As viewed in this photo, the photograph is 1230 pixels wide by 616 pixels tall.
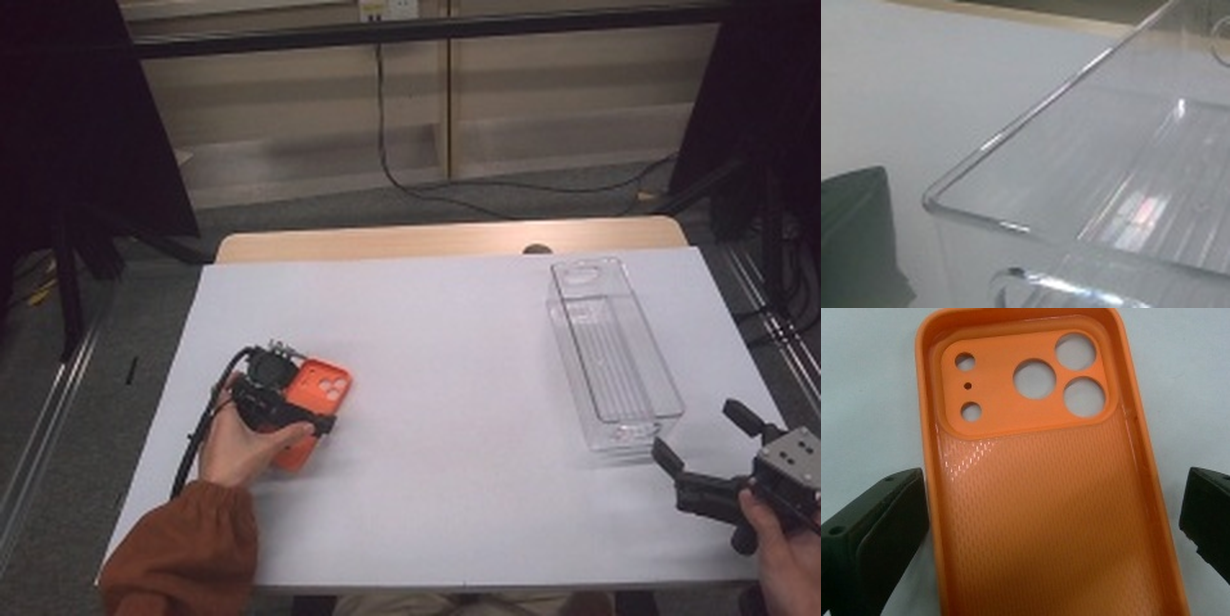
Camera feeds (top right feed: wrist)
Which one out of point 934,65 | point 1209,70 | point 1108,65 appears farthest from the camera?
point 934,65

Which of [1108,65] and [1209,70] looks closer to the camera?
[1108,65]

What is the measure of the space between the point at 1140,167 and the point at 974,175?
0.15 metres

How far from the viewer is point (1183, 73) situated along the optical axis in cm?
36.8

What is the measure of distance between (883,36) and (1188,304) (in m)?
0.46

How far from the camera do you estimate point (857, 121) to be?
1.264 feet

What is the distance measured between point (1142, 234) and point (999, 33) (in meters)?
0.32

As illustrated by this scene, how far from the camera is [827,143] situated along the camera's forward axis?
363mm

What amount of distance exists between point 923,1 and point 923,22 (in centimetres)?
16.2

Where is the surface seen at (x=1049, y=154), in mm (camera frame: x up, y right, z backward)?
(0, 10, -221)

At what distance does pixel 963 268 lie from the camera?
0.16 m

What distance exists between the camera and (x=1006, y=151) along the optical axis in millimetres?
193

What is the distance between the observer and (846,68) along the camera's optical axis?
474 mm

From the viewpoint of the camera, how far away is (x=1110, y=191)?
0.946 ft

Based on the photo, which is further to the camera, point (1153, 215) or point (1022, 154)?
point (1153, 215)

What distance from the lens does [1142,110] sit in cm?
31.2

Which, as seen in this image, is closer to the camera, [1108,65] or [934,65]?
[1108,65]

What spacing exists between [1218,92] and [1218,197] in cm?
10.8

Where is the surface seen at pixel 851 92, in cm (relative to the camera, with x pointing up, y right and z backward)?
(4.3, -11.8, -43.0)

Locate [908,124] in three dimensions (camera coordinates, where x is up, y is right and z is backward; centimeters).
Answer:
(1.8, -7.1, -37.8)

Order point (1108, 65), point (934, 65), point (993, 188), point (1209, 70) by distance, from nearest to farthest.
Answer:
point (993, 188) → point (1108, 65) → point (1209, 70) → point (934, 65)

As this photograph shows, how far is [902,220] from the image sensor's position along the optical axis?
11.31 inches

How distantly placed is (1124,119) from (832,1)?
470mm
